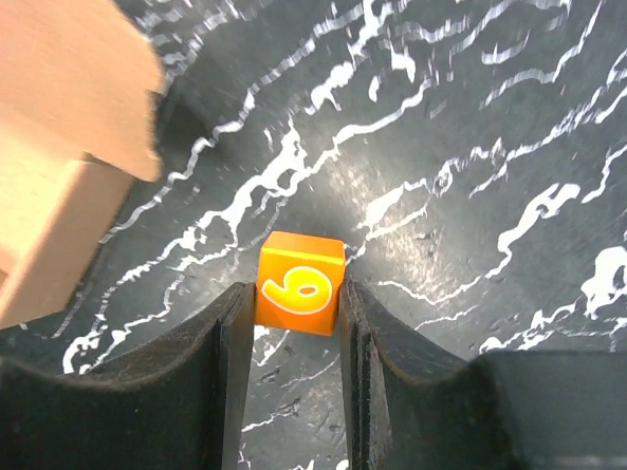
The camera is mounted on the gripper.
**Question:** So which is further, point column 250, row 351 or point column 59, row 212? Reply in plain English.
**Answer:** Point column 59, row 212 is farther.

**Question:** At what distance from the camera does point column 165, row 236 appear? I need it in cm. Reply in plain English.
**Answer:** Somewhere near 23.5 centimetres.

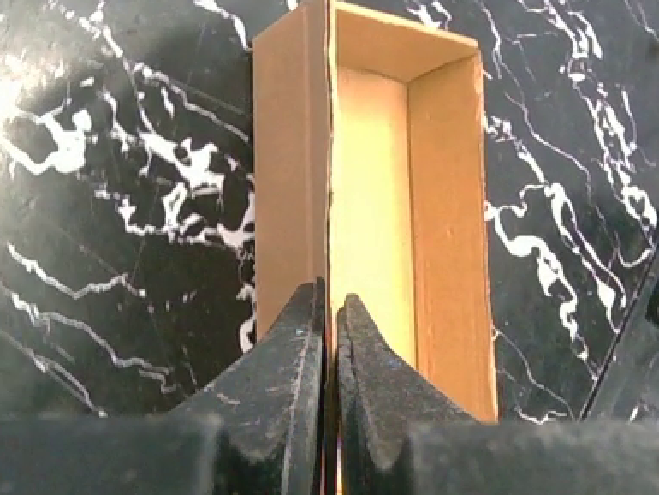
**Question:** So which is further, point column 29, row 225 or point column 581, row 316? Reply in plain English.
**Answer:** Point column 581, row 316 is farther.

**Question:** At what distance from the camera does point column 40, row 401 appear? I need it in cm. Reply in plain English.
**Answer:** Somewhere near 24.1 centimetres.

